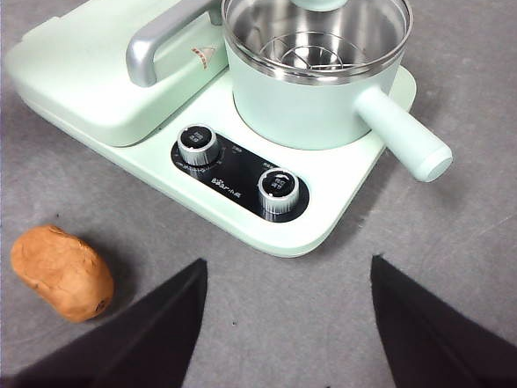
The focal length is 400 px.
Prompt: Suppose a robot must pull the lid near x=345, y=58, not push it, so it ends up further off-centre in the image. Which side of the lid should the gripper hold, left or right?
A) right
B) left
Response: A) right

Prompt: Suppose a detector swapped the horizontal pixel positions of the lid and the potato, with x growing rightward. Would the x-value it gives the lid be too small or too large?
A) too large
B) too small
Response: B) too small

Prompt: Does nudging the potato on its left side, as the camera sees it, move it closer or farther, relative to the knob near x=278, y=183?
A) closer
B) farther
Response: A) closer

